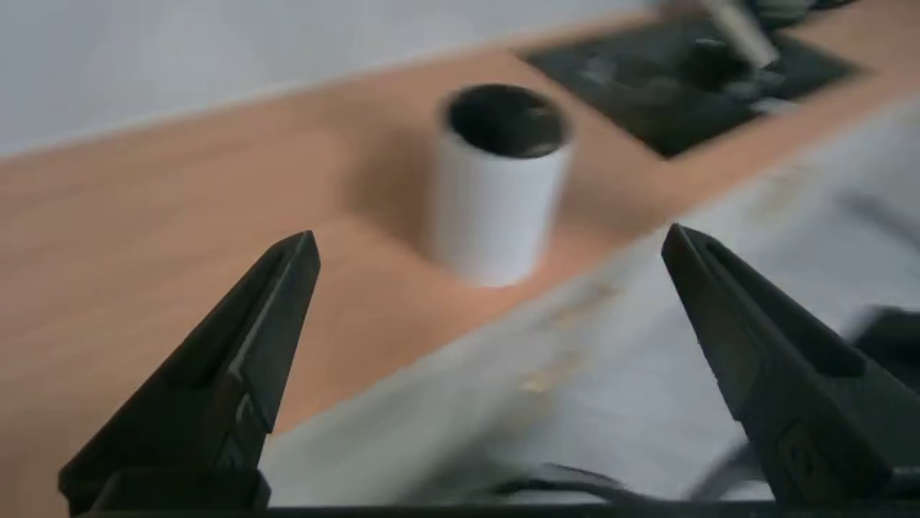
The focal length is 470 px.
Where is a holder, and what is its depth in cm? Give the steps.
Position in the image: (489, 272)
Endpoints: (484, 285), (513, 84)
Span in pixels = sqrt((513 - 484)^2 + (285 - 84)^2) = 203 px
Physical span ≈ 23.3 cm
Depth = focal length * physical span / span in pixels = 470 * 23.3 / 203 = 53.9 cm
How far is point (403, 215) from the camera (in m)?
0.66
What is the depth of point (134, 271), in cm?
55.9
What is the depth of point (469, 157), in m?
0.45
